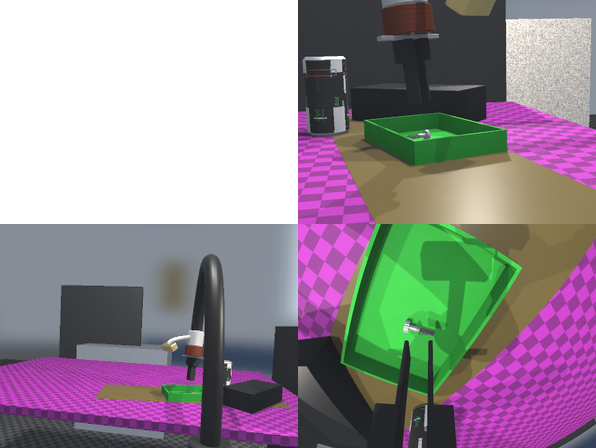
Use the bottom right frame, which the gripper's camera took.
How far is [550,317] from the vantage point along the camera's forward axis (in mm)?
199

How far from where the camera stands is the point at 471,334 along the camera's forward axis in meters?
0.179

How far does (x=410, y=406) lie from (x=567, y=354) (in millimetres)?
277

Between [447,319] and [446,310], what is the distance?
11 mm

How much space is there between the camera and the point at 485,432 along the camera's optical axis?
0.356 meters

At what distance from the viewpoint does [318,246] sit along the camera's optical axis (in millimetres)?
134

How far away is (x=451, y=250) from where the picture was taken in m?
0.150

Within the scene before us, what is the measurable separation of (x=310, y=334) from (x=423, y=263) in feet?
0.616

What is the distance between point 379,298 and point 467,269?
3.75 inches

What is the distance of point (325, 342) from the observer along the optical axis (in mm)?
185

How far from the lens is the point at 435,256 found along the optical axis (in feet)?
0.499

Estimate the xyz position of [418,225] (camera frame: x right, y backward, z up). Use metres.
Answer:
(-0.024, -0.135, 0.100)

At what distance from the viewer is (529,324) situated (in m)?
0.203

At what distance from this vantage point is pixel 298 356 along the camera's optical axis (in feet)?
0.524

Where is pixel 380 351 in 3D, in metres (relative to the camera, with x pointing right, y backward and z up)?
(-0.085, -0.210, -0.020)

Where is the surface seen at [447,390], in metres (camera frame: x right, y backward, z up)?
(0.002, -0.259, -0.083)

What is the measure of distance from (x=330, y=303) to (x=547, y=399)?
0.406m
